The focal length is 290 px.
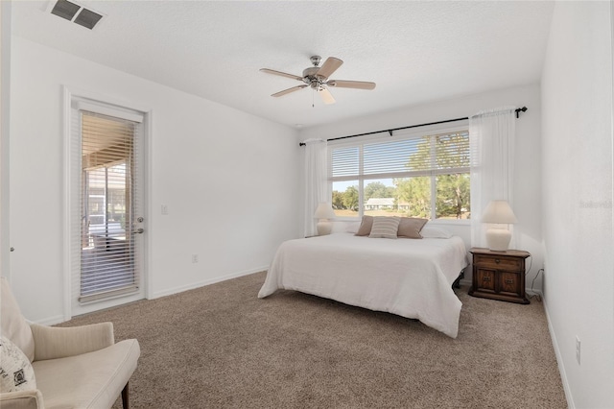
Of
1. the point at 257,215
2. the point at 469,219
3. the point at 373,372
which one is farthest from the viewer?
the point at 257,215

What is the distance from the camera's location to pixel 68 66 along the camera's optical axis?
2.93m

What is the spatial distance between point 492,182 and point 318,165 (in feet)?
9.16

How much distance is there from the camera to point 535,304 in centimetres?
321

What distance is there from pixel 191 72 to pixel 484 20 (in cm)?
290

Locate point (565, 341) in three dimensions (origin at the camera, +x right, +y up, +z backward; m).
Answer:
(1.59, -0.84, -1.82)

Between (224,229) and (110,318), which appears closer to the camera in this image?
(110,318)

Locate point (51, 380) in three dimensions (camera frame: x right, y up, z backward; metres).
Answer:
(-1.06, -0.73, -1.22)

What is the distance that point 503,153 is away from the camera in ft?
12.4

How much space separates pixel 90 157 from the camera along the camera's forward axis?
124 inches

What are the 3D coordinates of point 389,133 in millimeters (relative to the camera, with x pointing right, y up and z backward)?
(1344, 1142, -4773)

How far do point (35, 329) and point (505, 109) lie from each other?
4.87 meters

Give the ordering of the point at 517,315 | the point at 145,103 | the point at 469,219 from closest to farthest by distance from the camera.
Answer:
the point at 517,315 → the point at 145,103 → the point at 469,219

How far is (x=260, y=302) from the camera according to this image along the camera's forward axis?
11.0ft

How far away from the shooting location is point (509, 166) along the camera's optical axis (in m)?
3.75

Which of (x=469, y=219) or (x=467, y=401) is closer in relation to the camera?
(x=467, y=401)

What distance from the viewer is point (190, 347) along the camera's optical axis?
7.61 ft

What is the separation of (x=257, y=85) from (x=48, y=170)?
7.70ft

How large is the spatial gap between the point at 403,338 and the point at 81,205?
11.1ft

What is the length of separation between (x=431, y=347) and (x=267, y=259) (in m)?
3.36

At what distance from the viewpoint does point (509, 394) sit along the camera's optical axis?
1.71 m

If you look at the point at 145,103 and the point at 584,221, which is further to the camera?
the point at 145,103

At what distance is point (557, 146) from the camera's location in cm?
219
